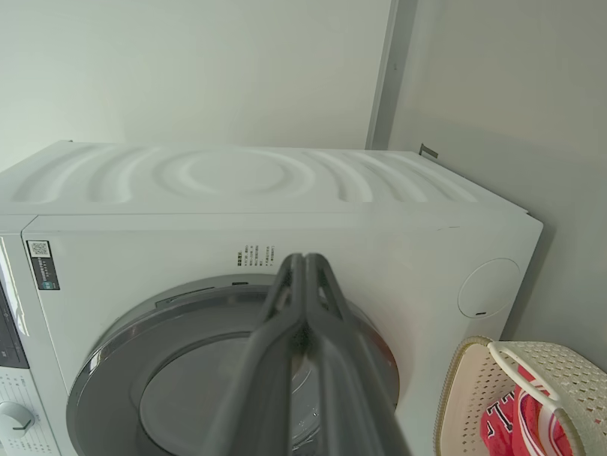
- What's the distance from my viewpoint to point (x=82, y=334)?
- about 44.7 centimetres
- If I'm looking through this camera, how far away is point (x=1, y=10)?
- about 78.1 centimetres
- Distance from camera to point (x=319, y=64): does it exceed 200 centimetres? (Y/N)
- N
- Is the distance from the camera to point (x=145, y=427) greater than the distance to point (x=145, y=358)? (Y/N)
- Y
